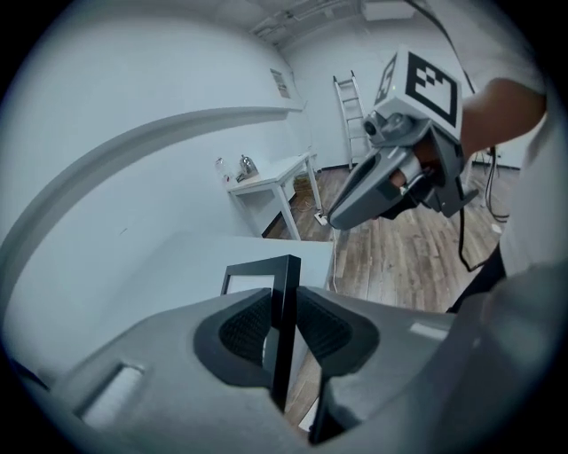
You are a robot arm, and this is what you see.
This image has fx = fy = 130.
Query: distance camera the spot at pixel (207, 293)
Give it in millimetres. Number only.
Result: 281
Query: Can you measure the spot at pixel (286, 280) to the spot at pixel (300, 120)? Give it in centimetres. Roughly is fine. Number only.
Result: 306
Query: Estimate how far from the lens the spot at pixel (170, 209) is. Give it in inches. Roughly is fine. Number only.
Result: 31
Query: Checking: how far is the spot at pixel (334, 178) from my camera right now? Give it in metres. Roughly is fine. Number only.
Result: 2.52
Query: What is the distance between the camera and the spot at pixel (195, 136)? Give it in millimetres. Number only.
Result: 872
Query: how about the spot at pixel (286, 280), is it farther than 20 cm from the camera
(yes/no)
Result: No.
